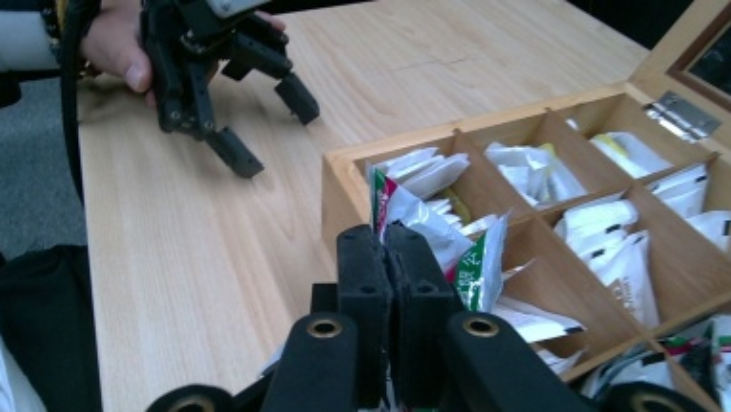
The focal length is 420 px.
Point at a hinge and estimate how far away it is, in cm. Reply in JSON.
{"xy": [680, 117], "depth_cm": 26.6}
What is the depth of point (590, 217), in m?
0.214
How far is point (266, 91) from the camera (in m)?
0.388
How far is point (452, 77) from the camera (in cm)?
41.9
